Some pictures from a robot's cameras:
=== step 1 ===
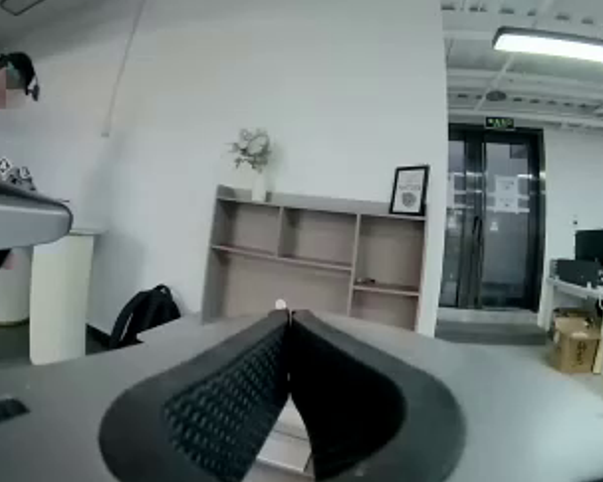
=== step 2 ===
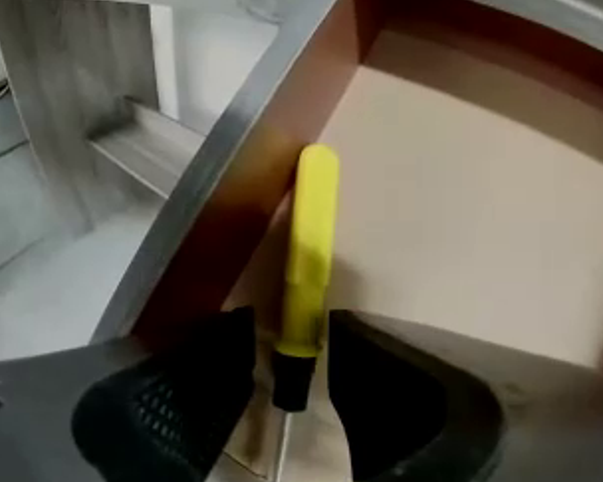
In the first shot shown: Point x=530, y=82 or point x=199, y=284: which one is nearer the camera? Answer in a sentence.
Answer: That's point x=199, y=284.
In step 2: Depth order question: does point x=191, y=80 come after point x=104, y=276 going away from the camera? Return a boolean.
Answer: False
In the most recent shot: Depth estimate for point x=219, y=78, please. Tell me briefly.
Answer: Depth: 0.59 m.
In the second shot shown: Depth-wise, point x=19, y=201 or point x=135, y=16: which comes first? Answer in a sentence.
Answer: That's point x=135, y=16.
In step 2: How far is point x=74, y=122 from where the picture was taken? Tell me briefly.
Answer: 0.55 m.
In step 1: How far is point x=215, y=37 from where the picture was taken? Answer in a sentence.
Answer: It's roughly 1.46 m from the lens.
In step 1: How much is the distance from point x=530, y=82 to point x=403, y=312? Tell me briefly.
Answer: Roughly 2.81 m.
